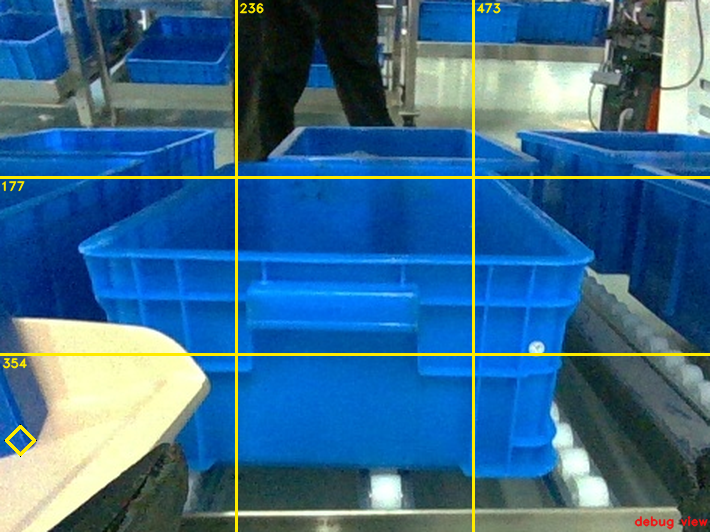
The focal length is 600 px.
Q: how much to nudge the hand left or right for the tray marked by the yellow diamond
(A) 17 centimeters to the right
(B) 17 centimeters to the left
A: (B) 17 centimeters to the left
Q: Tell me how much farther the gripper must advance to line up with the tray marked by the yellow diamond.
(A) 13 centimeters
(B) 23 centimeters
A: (A) 13 centimeters
